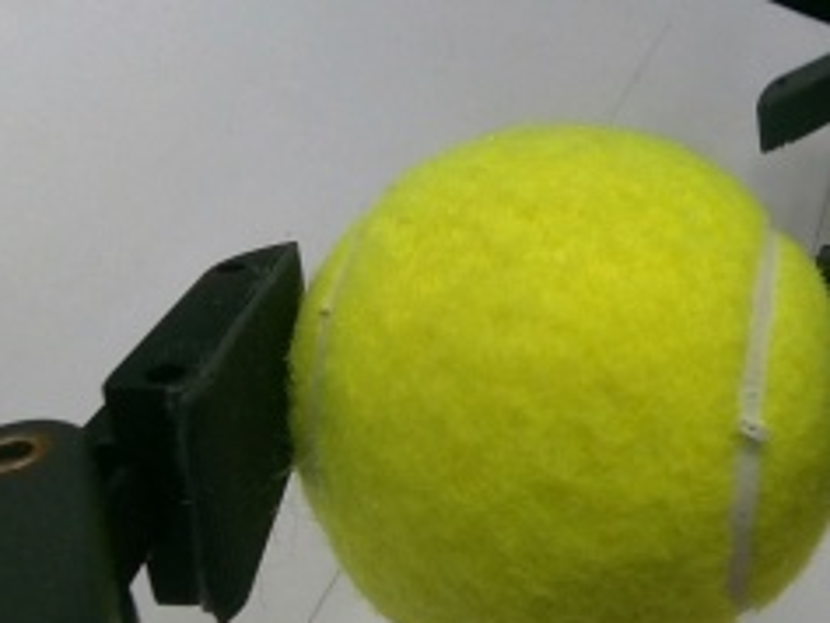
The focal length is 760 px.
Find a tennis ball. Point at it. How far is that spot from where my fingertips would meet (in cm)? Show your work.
Where the fingertips would meet: pixel (540, 331), depth ≈ 10.8 cm
Tennis ball: pixel (572, 407), depth ≈ 6.0 cm
Forward = object depth - fingertip depth = 6.0 - 10.8 = -4.8 cm
Right of the fingertips ≈ 0.0 cm
Down from the fingertips ≈ 0.8 cm
Distance = √(forward² + right² + down²) = √((-4.8)² + 0.0² + 0.8²) = 4.9 cm
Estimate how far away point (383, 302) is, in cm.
6.6
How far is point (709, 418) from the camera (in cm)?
6.1
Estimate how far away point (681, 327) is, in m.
0.061
